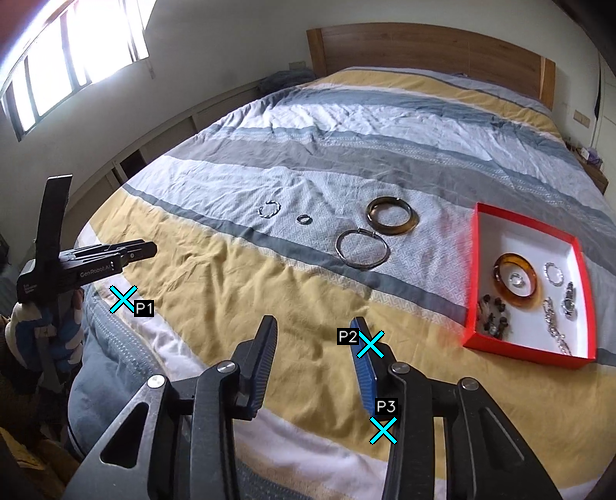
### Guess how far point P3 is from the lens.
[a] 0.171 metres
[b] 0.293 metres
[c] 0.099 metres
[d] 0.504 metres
[a]

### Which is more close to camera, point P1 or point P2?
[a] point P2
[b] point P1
[a]

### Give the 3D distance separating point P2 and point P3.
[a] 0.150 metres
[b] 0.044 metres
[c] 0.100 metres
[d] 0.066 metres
[a]

